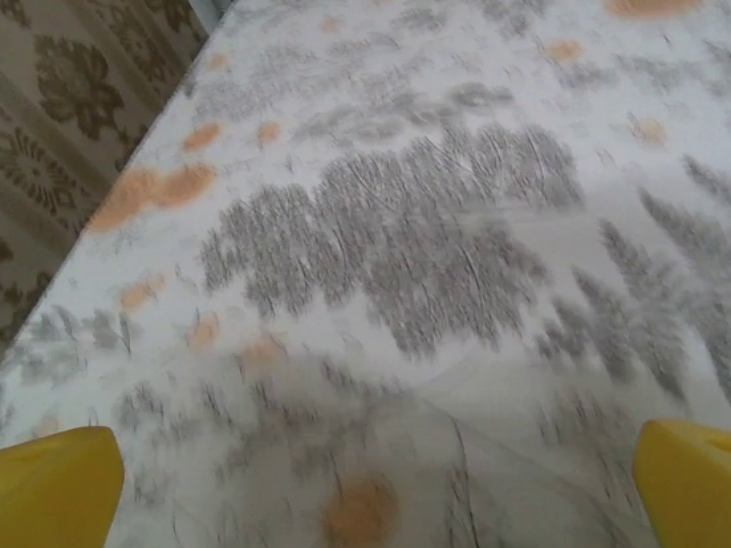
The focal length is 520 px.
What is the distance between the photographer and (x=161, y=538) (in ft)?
0.51

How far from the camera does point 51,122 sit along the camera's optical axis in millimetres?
332

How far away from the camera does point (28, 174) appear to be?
12.48 inches

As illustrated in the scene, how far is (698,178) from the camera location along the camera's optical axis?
0.547ft

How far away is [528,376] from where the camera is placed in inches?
5.79

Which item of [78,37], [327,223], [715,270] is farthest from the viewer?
[78,37]

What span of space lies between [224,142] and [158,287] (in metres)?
0.09

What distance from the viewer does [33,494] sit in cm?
7.4

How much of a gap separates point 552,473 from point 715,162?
117 mm

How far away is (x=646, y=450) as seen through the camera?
0.301 ft

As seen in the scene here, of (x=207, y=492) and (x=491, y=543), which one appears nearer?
(x=491, y=543)

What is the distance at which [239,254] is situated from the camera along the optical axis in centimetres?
21.8

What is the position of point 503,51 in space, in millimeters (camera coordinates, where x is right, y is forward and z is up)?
(66, 243, 107)

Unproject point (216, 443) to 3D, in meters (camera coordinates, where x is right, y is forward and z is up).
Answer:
(-0.048, 0.168, -0.055)

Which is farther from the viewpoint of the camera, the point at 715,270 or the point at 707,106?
the point at 707,106

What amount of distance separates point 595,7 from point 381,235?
0.16 metres

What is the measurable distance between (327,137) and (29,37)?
8.75 inches

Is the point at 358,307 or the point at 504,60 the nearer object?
the point at 358,307

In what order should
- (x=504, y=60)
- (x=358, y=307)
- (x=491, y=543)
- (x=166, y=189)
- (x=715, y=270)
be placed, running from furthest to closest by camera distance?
(x=166, y=189) → (x=504, y=60) → (x=358, y=307) → (x=715, y=270) → (x=491, y=543)

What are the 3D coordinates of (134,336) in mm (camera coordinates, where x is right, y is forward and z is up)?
(-93, 210, -25)

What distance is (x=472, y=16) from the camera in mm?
269

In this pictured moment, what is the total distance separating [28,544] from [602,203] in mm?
173

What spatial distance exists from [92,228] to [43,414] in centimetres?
10.4
